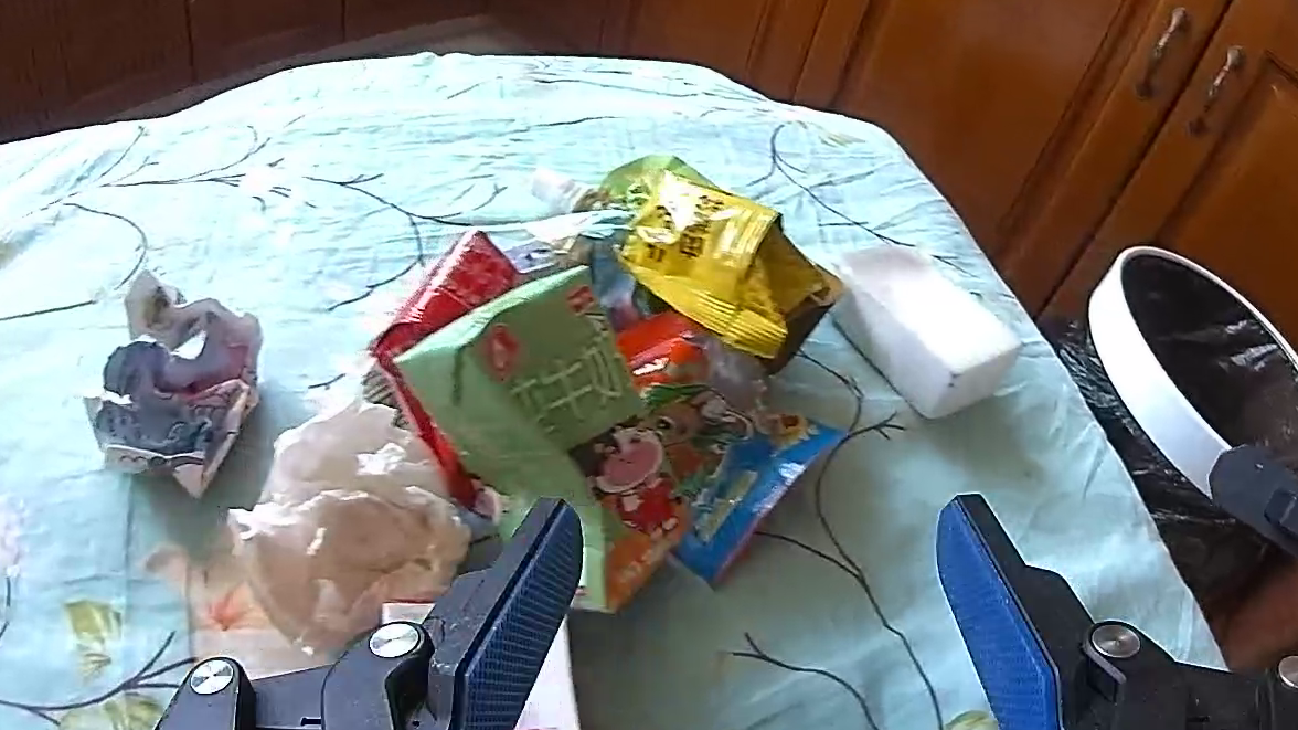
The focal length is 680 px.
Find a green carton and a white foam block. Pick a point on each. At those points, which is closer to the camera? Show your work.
Green carton: at (555, 381), depth ≈ 16.1 cm
White foam block: at (925, 331), depth ≈ 26.5 cm
Depths: 16.1 < 26.5
Closer to the camera: green carton
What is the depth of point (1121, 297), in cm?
33.5
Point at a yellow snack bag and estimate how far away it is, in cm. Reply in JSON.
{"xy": [721, 260], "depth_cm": 21.6}
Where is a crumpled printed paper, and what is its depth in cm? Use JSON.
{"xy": [180, 381], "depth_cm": 15.3}
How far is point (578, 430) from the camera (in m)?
0.167
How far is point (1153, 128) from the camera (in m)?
0.624
